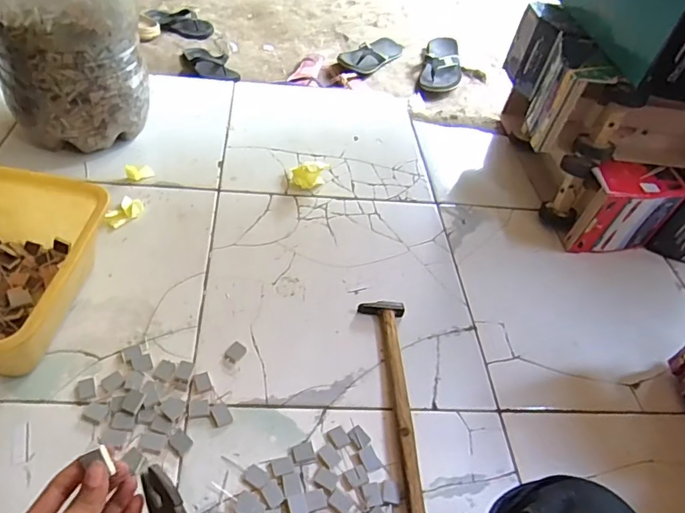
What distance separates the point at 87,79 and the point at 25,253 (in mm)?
291

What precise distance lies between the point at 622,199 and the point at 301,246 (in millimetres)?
512

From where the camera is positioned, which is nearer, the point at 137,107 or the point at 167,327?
the point at 167,327

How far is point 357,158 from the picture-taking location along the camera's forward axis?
0.991 metres

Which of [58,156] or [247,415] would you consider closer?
[247,415]

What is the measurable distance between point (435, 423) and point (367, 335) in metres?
0.145

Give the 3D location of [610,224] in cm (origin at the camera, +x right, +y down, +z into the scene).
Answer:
(44.3, -5.5, 86.1)

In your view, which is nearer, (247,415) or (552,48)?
(247,415)

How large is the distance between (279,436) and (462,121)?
864 mm

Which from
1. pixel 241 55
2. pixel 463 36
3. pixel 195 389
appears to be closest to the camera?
pixel 195 389

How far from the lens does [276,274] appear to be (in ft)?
2.490

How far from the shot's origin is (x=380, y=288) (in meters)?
0.774

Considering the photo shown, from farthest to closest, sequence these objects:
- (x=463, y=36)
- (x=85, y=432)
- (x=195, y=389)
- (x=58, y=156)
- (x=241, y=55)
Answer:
(x=463, y=36), (x=241, y=55), (x=58, y=156), (x=195, y=389), (x=85, y=432)

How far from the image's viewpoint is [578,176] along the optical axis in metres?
0.880

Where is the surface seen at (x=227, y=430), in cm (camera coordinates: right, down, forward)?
(-13.8, 20.7, 59.4)

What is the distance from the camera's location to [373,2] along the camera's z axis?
171.1cm

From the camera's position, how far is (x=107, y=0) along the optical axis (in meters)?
0.716

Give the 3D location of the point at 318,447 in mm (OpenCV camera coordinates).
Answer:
(-29, 225, 596)

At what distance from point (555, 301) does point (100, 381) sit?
0.674 metres

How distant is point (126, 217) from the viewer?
0.774 m

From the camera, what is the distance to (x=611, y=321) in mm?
814

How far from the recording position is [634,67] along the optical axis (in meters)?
0.784

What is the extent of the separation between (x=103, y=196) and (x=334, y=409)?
41.3 cm
